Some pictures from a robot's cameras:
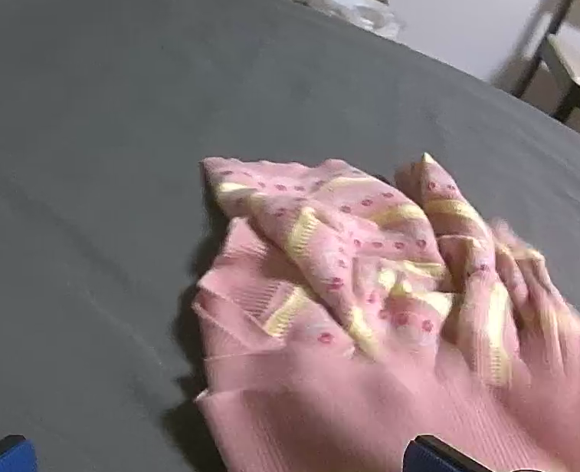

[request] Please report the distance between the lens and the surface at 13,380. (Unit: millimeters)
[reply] 233 millimetres
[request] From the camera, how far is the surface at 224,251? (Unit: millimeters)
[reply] 323 millimetres
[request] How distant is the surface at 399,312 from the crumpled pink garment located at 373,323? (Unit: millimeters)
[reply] 18 millimetres
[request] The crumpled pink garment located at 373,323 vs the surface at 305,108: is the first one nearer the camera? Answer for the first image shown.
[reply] yes
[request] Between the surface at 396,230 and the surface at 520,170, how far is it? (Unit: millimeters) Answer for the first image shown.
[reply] 277 millimetres
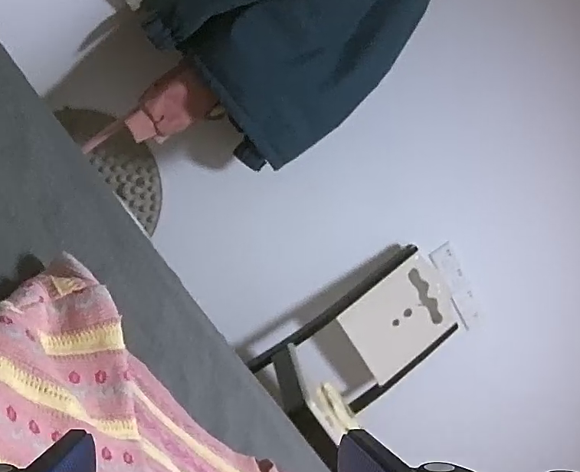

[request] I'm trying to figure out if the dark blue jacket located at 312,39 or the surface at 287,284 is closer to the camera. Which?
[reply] the dark blue jacket located at 312,39
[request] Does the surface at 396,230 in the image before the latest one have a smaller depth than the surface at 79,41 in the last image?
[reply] yes
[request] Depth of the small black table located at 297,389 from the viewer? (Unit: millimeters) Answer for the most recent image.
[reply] 1618 millimetres
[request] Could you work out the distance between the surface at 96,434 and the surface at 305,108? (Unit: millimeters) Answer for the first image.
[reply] 348 millimetres
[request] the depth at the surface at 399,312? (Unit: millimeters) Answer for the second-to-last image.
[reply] 306 millimetres
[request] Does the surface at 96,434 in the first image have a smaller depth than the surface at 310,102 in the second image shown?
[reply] yes
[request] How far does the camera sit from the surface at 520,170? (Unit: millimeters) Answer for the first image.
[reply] 561 millimetres
